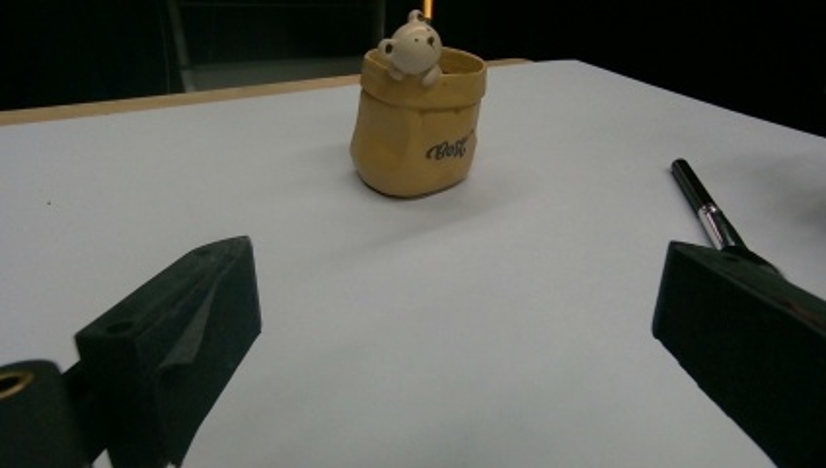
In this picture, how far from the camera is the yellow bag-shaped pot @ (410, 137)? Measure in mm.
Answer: 246
